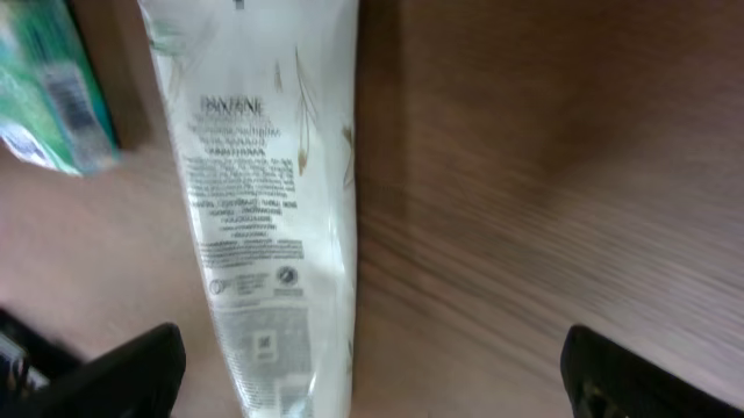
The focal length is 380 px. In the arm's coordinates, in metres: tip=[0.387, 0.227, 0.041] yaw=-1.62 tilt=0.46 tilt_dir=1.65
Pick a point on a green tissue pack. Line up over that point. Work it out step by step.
Green tissue pack: pixel (55, 122)
Where the gripper would land: (433, 245)
Error right in the picture ≈ -0.167 m
Error up in the picture ≈ 0.031 m
Picture right, in the arm's axes = (cos(yaw), sin(yaw)) = (cos(-1.62), sin(-1.62)) = (-0.049, -0.999)
Picture up, in the arm's axes = (-sin(yaw), cos(yaw)) = (0.999, -0.049)
Move = error right × picture right + error up × picture up = -0.167 × (-0.049, -0.999) + 0.031 × (0.999, -0.049) = (0.039, 0.165) m
New position = tip + move = (0.387, 0.227) + (0.039, 0.165) = (0.426, 0.392) m
Distance to move = √(0.039² + 0.165²) = 0.170 m
Lined up to begin with (within 0.02 m)? 0.170 ≥ 0.02, so no
